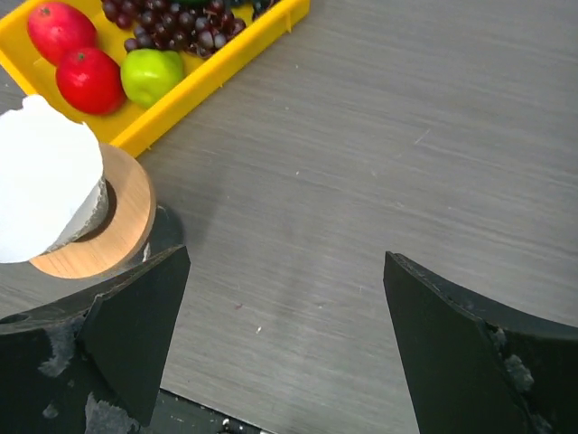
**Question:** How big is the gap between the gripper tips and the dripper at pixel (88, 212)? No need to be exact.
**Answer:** ~16 centimetres

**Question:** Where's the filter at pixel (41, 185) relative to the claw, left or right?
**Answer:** Left

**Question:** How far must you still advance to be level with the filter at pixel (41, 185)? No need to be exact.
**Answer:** ~8 centimetres

